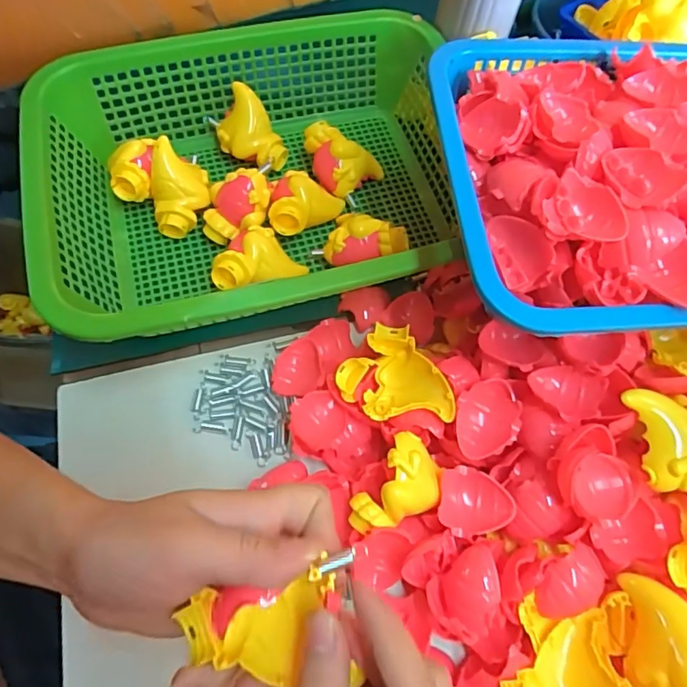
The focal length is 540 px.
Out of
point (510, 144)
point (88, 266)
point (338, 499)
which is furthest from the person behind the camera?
point (88, 266)

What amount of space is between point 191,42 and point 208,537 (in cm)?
39.8

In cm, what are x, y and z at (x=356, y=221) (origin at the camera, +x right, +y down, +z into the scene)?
(1.1, -9.9, 42.2)

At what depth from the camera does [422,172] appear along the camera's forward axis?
1.617ft

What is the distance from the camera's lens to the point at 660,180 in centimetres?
29.6

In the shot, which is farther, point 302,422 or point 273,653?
point 302,422

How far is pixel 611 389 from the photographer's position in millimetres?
344

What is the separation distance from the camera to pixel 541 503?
338mm

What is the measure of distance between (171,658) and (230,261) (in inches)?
10.19

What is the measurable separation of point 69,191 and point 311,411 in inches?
9.79

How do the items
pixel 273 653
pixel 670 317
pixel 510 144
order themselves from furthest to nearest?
pixel 510 144
pixel 670 317
pixel 273 653

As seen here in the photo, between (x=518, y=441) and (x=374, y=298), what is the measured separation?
155 mm

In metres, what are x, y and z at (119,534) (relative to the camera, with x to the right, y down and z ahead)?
(-0.092, 0.077, 0.233)

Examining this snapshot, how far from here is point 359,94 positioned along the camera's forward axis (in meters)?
0.509

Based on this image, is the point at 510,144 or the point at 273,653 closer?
the point at 273,653

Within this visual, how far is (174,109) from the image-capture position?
47.0 centimetres

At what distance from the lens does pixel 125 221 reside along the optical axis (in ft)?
1.506

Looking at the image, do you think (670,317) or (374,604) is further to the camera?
(670,317)

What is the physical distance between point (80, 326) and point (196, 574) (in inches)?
7.01

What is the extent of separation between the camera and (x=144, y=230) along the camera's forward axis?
464 mm

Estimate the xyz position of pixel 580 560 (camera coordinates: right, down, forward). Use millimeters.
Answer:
(138, 124, 327)

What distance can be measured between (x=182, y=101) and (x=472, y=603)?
44.9 cm

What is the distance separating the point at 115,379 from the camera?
40.7 cm
